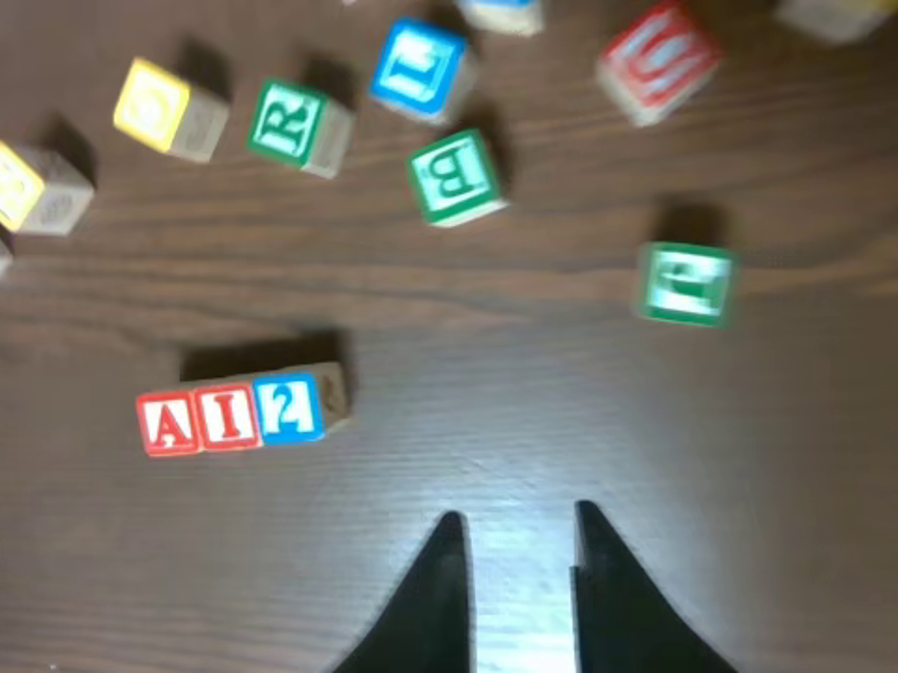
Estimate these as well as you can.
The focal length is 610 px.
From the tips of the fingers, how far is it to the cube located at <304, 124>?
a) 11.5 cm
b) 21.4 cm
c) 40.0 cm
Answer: b
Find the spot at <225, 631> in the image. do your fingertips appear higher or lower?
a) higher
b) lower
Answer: a
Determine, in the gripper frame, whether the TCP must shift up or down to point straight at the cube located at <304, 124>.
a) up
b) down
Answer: a
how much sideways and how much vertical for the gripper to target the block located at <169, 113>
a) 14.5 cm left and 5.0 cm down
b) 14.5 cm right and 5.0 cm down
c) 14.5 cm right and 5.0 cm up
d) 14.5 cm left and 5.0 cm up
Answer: d
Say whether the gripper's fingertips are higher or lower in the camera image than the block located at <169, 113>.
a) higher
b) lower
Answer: b
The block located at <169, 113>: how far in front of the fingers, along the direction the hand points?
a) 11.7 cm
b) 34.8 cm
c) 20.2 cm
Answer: c
